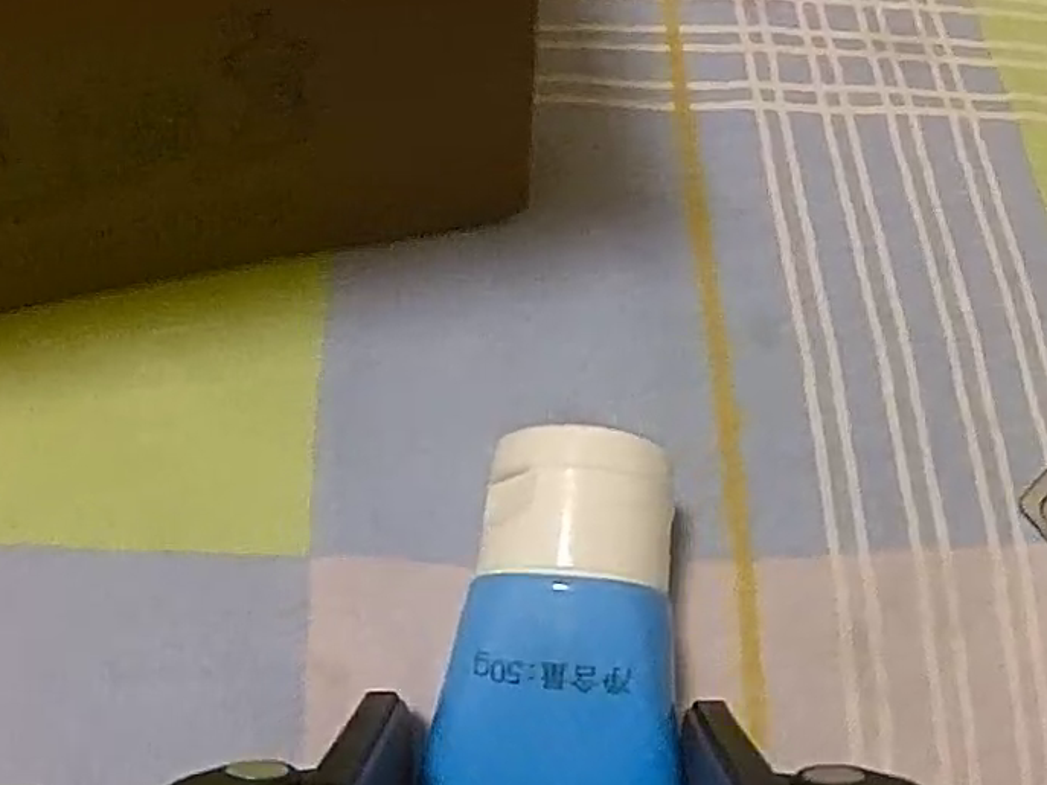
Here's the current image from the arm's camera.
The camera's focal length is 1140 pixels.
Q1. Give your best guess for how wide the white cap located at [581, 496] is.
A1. 2.7 cm

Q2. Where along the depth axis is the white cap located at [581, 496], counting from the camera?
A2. 16.1 cm

